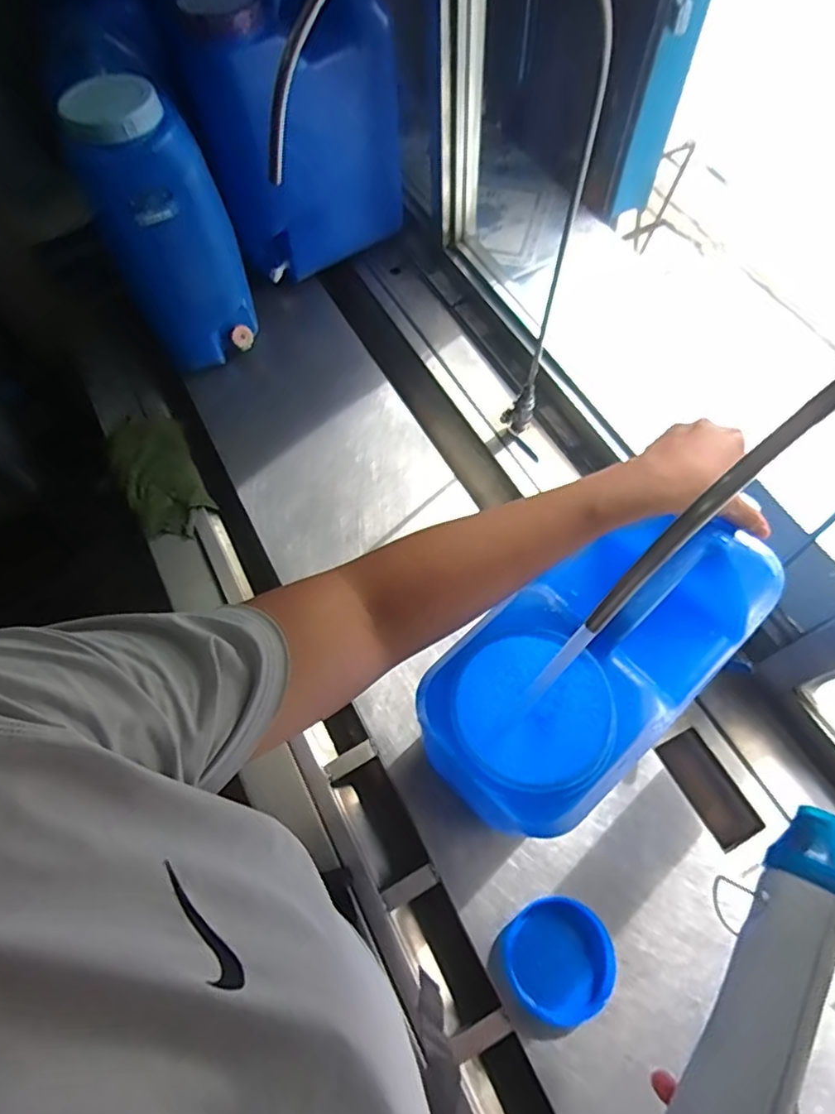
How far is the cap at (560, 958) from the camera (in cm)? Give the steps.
Edges: (552, 895), (552, 1038)
Physical size ≈ 16.8 cm
Size in pixels = 1038 - 895 = 143 px
Focal length ≈ 580 px
Depth = focal length × physical size / size in pixels = 580 × 16.8 / 143 = 68.1 cm
